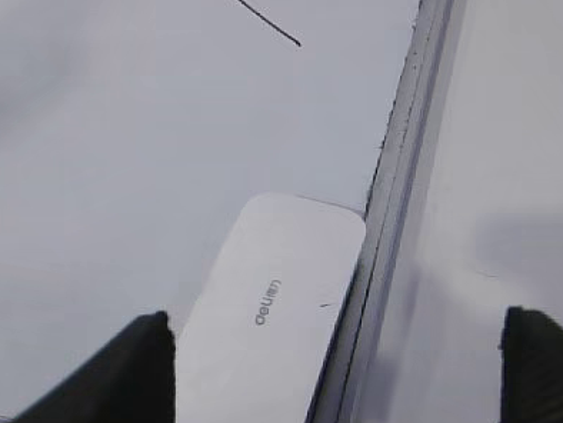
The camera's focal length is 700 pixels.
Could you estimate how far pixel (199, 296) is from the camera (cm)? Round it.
32 cm
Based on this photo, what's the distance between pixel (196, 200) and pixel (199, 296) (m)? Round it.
0.08 m
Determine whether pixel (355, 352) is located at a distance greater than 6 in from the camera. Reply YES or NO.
YES
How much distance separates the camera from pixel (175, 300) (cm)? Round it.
35 cm
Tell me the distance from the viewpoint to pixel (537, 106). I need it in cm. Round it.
41 cm
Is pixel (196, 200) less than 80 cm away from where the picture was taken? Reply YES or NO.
YES
